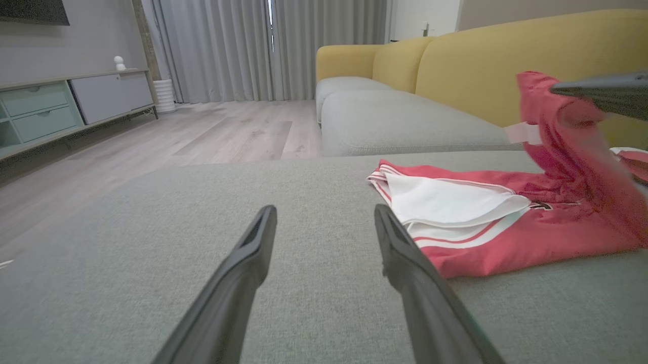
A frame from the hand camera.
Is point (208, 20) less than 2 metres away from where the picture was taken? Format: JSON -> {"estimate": false}
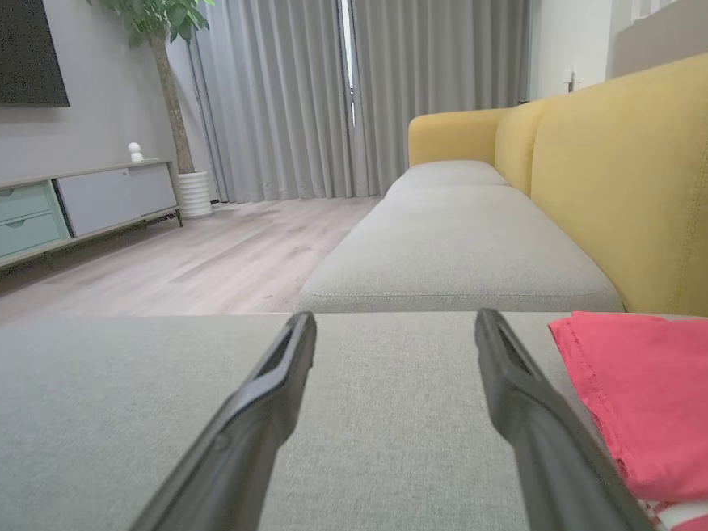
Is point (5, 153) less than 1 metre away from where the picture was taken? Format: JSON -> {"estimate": false}
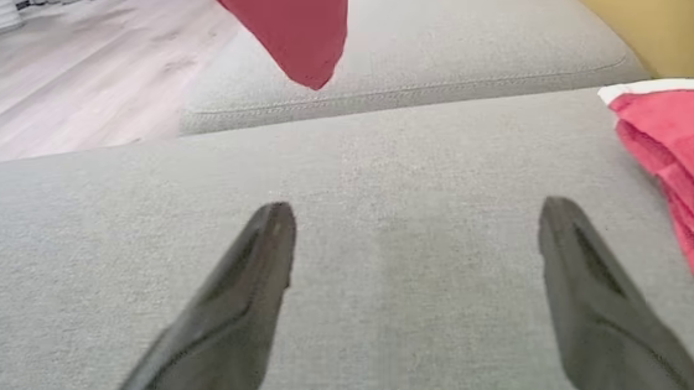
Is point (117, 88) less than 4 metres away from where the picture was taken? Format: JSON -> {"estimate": true}
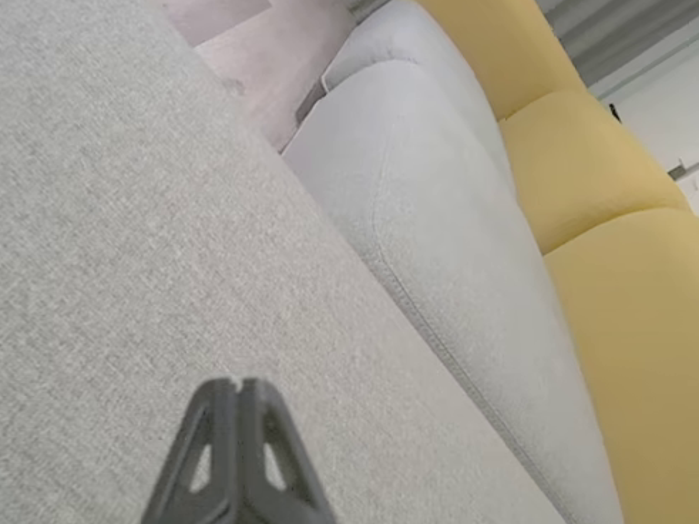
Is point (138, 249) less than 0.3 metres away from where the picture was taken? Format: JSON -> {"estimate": true}
